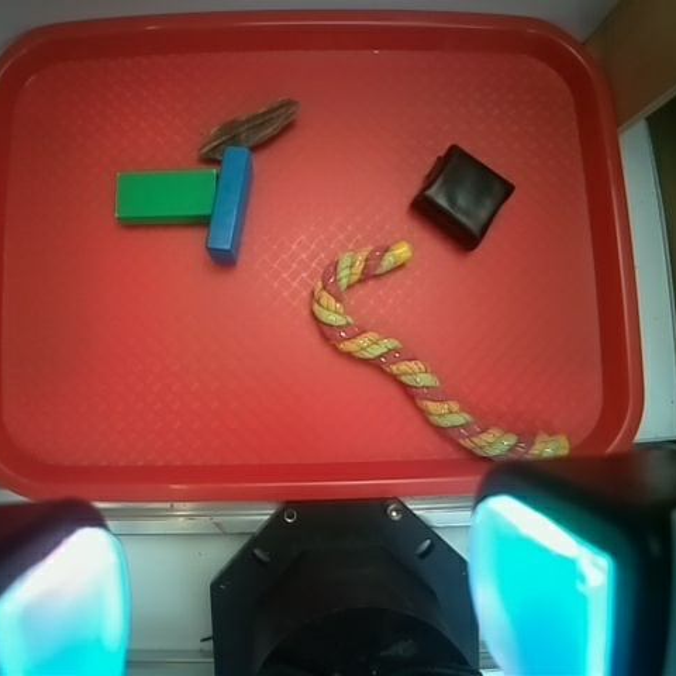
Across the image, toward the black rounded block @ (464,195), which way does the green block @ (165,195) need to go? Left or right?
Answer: right
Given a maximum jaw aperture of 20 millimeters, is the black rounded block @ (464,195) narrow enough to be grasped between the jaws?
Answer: no
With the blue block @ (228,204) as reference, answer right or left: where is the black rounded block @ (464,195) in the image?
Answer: right
